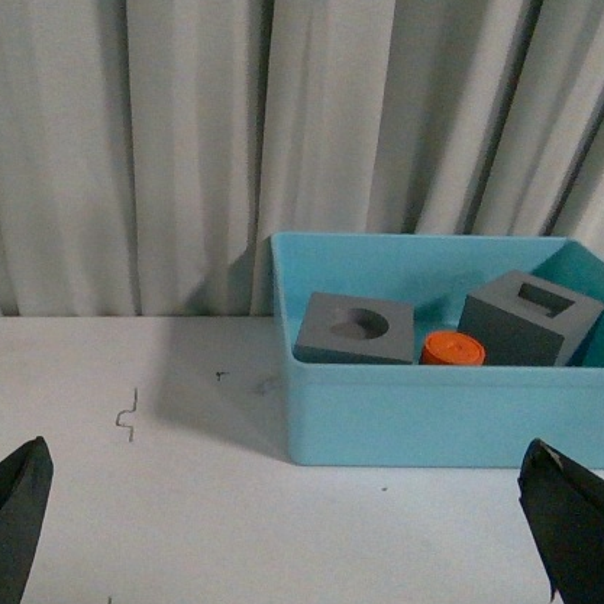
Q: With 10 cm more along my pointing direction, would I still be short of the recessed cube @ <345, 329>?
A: yes
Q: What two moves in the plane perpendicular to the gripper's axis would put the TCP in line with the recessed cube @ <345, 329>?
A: 9.6 cm to the right, 17.6 cm down
